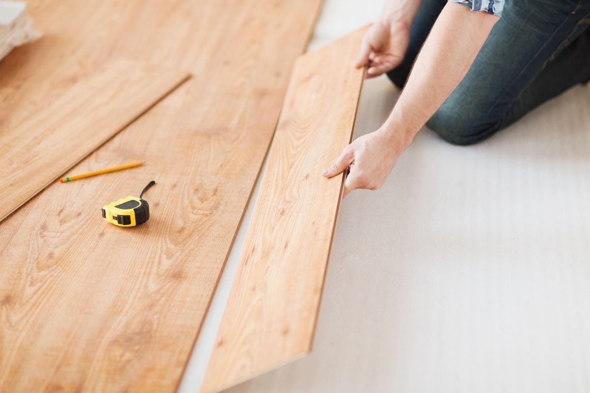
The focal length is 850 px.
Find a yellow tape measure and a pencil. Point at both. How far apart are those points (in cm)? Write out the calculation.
Yellow tape measure: pixel (128, 210), depth ~ 145.2 cm
Pencil: pixel (101, 171), depth ~ 159.0 cm
Offset in the image plane ~ 10.5 cm
Depth offset = 159.0 - 145.2 = 13.8 cm
Straight-line distance = sqrt(offset in the image plane**2 + depth offset**2) = sqrt(10.5**2 + 13.8**2) = 17.3 cm
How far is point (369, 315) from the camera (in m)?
1.380
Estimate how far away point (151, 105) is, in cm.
178.8
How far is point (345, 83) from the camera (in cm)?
172.5
